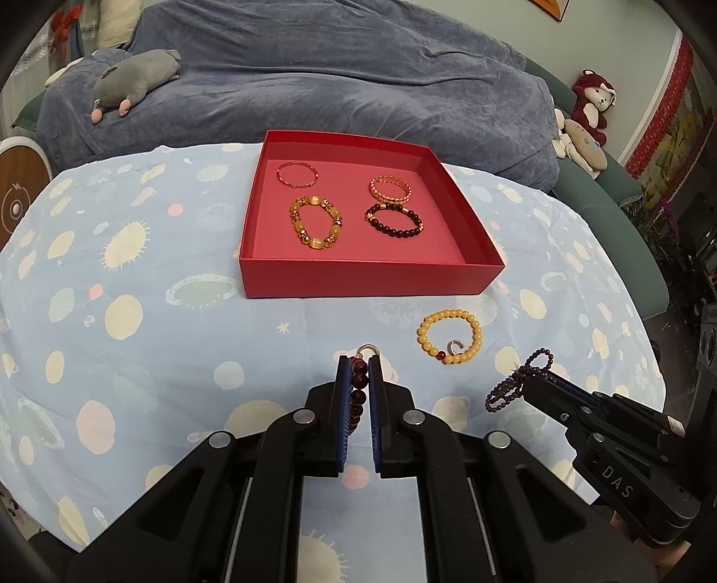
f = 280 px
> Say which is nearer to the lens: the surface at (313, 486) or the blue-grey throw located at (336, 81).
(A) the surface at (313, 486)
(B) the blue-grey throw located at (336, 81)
(A)
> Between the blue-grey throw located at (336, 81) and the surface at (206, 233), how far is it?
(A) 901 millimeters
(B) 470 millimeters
(A)
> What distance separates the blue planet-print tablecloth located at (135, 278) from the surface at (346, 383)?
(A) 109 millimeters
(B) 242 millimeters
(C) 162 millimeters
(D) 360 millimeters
(B)
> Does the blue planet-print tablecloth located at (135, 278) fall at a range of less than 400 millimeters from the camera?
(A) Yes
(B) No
(A)
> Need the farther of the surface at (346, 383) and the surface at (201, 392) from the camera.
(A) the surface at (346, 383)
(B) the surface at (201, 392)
(B)
